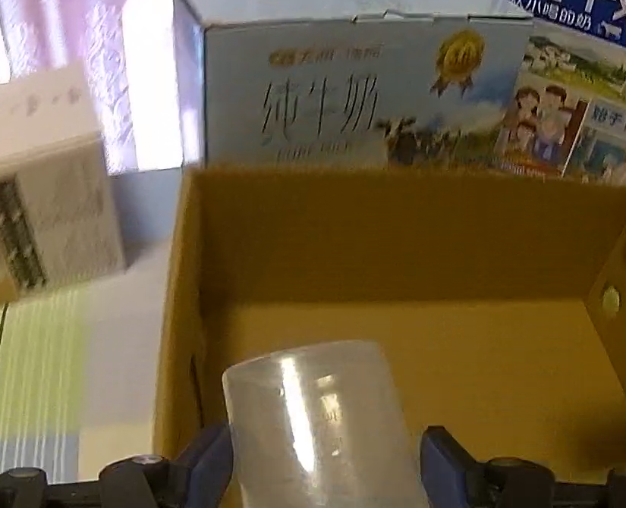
Input: Report the depth value at the point at (599, 240).
Output: Roughly 0.402 m from the viewpoint.
Input: Give me the direct distance from the point at (523, 172) to the point at (605, 398).
Output: 0.266 m or so.
Input: Which of the point at (81, 252) or the point at (185, 388) is the shorter distance from the camera?
Output: It's the point at (185, 388).
Input: distance the point at (185, 388) and the point at (599, 240)
Output: Roughly 0.326 m.
Input: Let me know the depth of the point at (75, 289).
Output: About 0.421 m from the camera.
Input: 0.3 m — is the point at (523, 172) closer than that to the camera? Reply YES or NO.
Output: NO.
